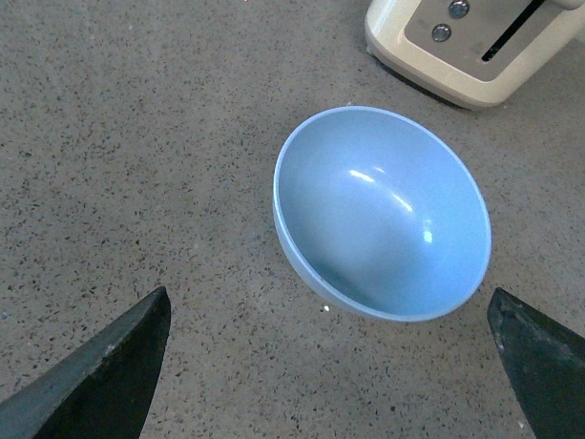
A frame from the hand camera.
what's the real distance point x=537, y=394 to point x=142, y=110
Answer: ~26.7 cm
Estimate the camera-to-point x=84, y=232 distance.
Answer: ~21.6 cm
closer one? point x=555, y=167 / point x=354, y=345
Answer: point x=354, y=345
